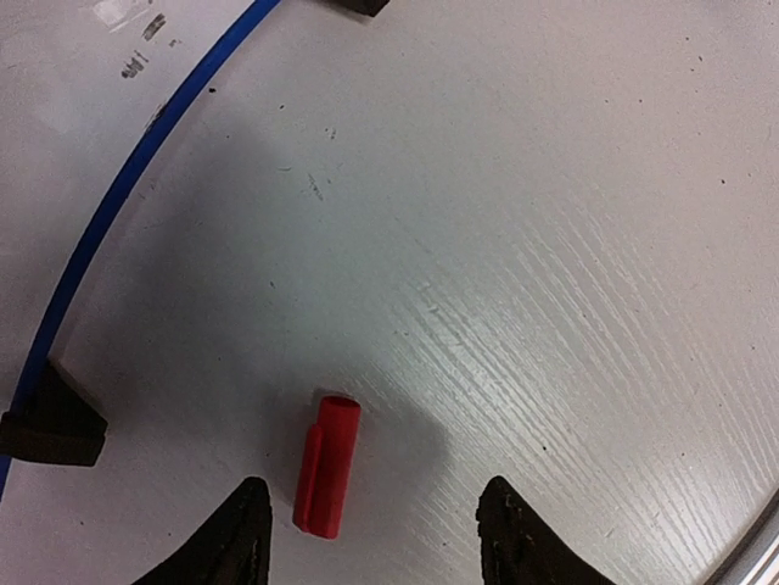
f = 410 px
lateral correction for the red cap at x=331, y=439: left
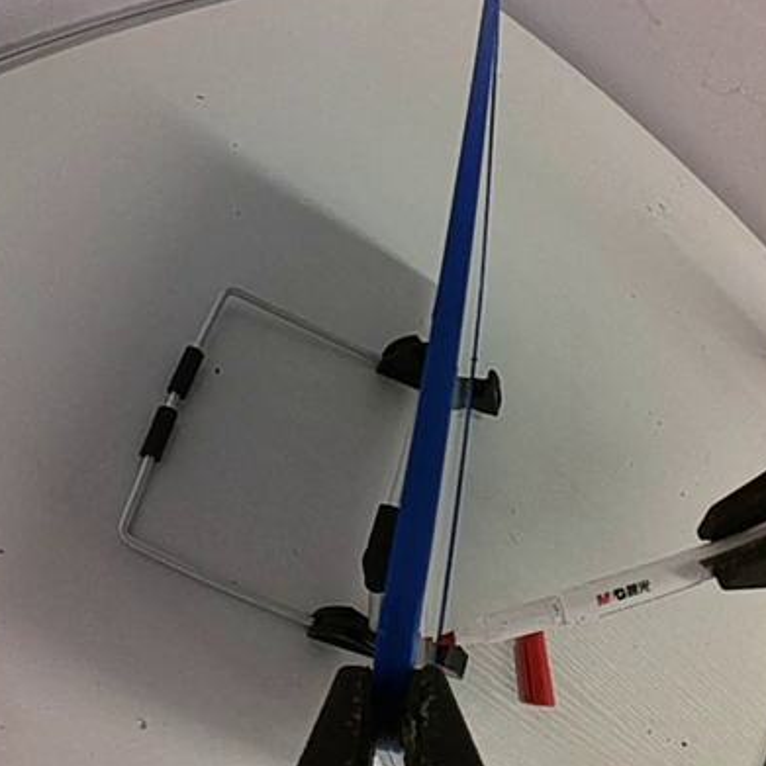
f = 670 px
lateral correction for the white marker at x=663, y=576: right
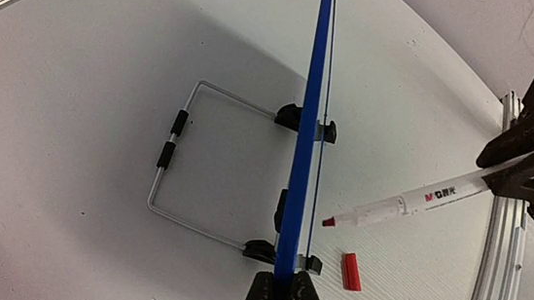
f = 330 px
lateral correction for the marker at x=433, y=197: right
